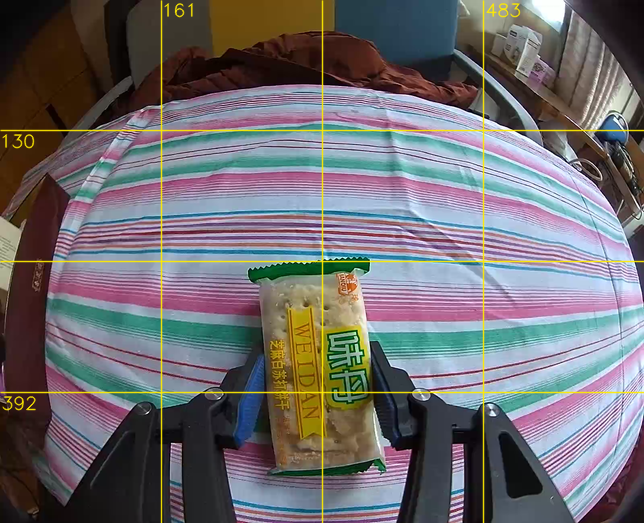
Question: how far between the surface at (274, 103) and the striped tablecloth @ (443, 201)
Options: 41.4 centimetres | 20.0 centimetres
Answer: 20.0 centimetres

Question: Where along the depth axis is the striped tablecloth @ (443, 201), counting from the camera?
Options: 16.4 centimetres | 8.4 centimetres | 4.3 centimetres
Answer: 16.4 centimetres

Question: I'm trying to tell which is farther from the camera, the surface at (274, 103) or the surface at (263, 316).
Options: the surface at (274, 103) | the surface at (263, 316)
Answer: the surface at (274, 103)

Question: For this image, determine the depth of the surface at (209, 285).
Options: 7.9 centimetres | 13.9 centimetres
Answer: 13.9 centimetres

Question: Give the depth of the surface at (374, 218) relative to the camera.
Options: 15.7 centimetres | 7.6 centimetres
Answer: 15.7 centimetres

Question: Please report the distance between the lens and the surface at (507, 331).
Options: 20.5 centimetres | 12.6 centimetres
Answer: 12.6 centimetres

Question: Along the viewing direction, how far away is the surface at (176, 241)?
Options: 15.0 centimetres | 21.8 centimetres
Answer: 15.0 centimetres

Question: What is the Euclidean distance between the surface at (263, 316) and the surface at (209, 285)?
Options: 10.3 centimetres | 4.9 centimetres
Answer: 4.9 centimetres

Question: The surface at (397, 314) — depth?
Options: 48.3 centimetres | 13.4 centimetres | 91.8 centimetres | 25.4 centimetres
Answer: 13.4 centimetres

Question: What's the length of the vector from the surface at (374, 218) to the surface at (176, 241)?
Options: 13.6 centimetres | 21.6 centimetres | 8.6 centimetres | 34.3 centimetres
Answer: 13.6 centimetres

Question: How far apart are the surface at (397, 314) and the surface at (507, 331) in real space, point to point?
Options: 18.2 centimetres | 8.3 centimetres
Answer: 8.3 centimetres

